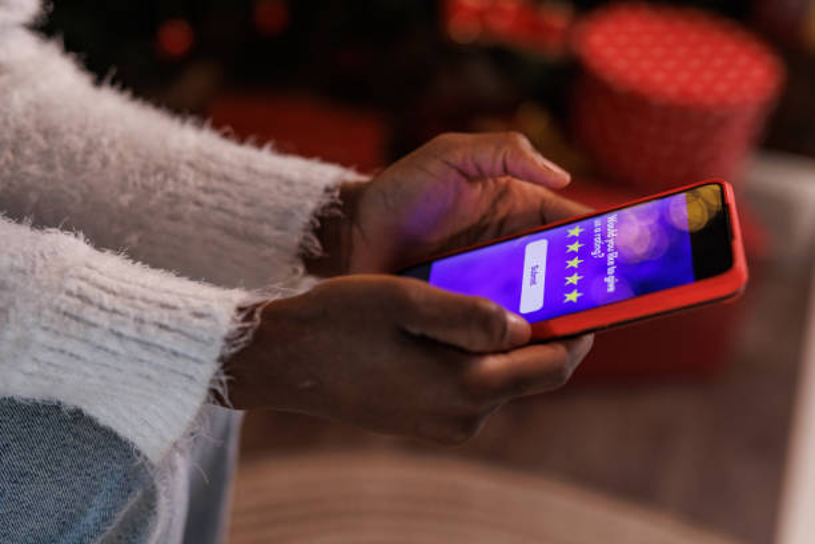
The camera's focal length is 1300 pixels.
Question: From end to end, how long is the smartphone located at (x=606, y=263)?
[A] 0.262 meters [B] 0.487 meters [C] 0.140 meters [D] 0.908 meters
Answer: [C] 0.140 meters

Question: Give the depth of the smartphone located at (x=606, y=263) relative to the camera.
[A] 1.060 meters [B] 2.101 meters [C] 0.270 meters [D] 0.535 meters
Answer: [D] 0.535 meters

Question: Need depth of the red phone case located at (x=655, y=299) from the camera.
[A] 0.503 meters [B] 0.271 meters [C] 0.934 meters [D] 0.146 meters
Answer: [A] 0.503 meters

